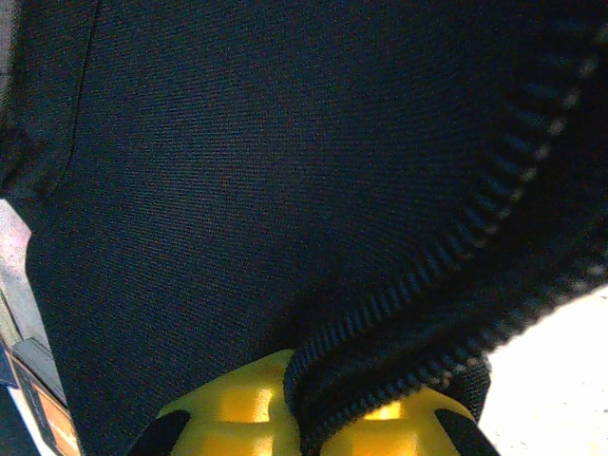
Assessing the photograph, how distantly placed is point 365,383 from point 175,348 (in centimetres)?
10.5

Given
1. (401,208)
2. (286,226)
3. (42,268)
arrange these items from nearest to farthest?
(401,208), (286,226), (42,268)

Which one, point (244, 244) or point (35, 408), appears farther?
point (35, 408)

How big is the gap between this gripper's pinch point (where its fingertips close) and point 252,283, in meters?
0.048

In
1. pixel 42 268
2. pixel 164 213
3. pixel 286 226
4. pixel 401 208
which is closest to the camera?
pixel 401 208

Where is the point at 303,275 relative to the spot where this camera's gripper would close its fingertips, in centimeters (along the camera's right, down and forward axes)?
(-0.2, -2.0, 2.6)

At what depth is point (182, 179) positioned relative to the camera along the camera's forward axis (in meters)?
0.154

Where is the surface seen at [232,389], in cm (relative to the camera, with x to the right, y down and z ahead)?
(-1.4, 3.0, 7.1)

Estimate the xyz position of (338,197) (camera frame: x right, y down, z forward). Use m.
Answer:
(0.010, -0.010, 0.112)

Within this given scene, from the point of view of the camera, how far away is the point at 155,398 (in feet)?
0.507

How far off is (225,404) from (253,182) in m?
0.081

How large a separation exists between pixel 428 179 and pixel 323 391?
0.181 feet

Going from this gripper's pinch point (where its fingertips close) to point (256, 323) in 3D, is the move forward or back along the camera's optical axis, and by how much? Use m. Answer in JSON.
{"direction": "forward", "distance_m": 0.034}

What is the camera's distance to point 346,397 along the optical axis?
71 millimetres

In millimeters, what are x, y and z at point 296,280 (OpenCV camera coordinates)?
(-3, 16, 121)

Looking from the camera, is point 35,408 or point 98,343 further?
point 35,408

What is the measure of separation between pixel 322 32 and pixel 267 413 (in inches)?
4.11

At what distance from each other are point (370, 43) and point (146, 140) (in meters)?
0.110

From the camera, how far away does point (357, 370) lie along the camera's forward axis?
77mm

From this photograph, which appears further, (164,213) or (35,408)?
(35,408)

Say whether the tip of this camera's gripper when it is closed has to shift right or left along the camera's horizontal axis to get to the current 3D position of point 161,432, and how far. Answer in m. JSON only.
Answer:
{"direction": "left", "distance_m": 0.024}

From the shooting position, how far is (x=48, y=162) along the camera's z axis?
21.6cm

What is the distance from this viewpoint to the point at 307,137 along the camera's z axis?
0.119m

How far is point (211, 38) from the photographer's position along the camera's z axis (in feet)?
0.451

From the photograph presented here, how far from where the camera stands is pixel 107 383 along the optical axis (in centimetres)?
17.9

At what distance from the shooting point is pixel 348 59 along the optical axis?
109 mm
